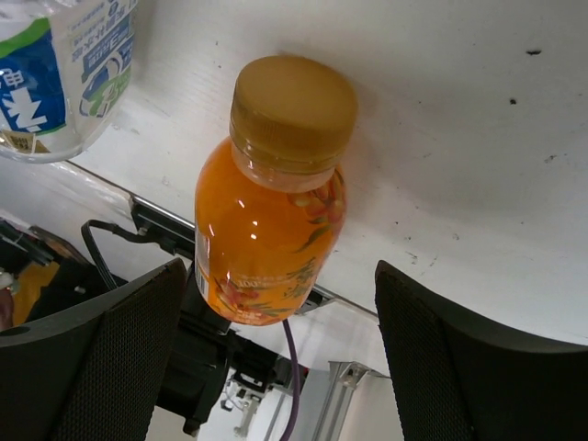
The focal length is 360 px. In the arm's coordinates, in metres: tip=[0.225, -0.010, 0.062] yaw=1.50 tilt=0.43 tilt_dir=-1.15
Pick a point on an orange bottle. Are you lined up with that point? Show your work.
Orange bottle: at (271, 231)
Going straight down, the gripper lands at: (323, 168)
Gap right in the image: about -0.002 m
Gap up in the image: about 0.028 m (measured parallel to the ground, though from here the point appears below the landing spot)
Image right, in the arm's axes = (cos(yaw), sin(yaw)) = (cos(1.50), sin(1.50)) = (0.071, 0.997)
Image up, in the arm's axes = (-sin(yaw), cos(yaw)) = (-0.997, 0.071)
Move = gap right * image right + gap up * image up = -0.002 * (0.071, 0.997) + 0.028 * (-0.997, 0.071) = (-0.028, 0.000) m
New position = tip + move = (0.225, -0.010) + (-0.028, 0.000) = (0.197, -0.010) m
Length of the move = sqrt((-0.028)^2 + 0.000^2) = 0.028 m
Lined up (within 0.02 m)? 0.028 >= 0.02, so no
